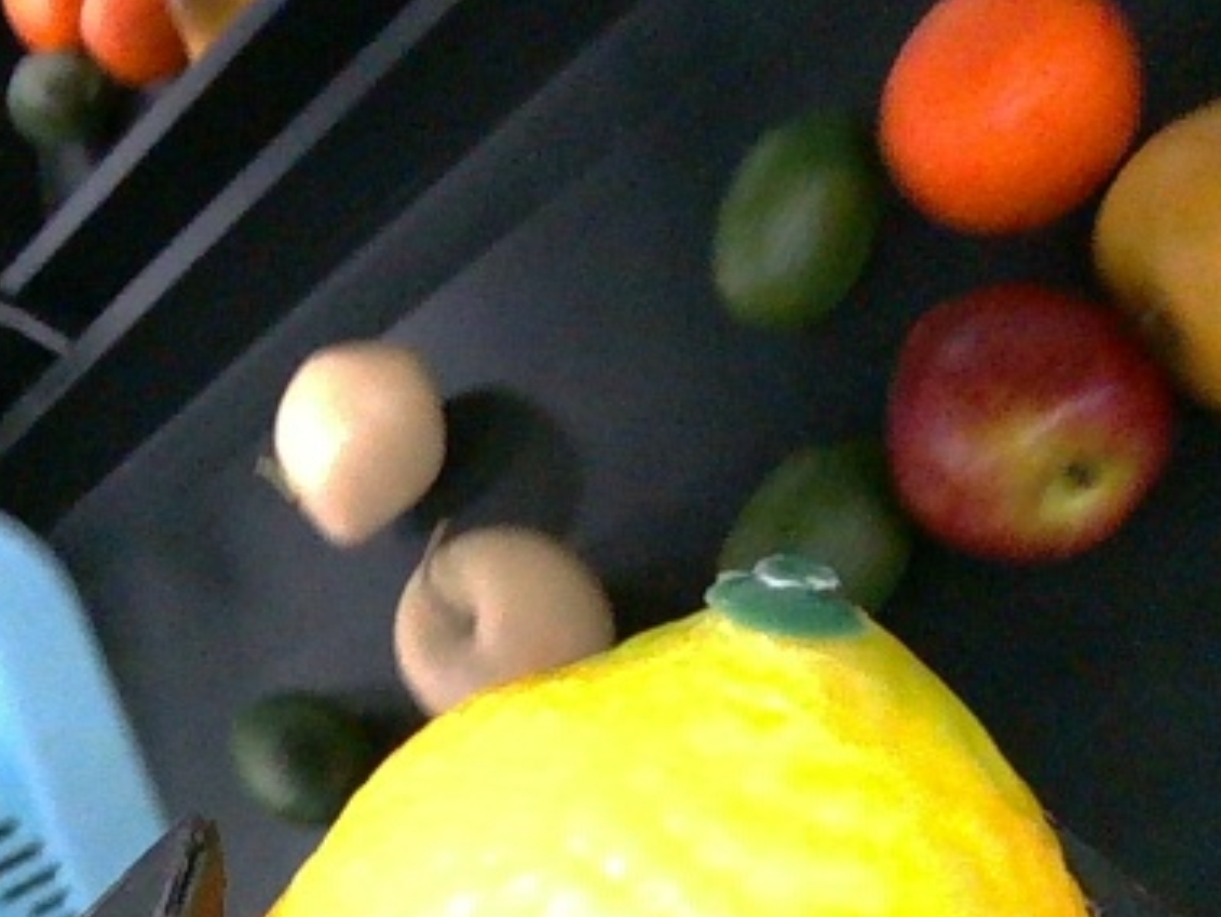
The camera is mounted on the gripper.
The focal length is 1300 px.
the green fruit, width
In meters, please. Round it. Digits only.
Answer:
0.06
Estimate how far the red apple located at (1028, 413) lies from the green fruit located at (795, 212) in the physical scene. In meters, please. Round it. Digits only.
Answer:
0.13
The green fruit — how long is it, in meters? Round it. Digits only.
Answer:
0.08
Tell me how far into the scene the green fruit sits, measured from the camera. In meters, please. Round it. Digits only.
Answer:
0.46
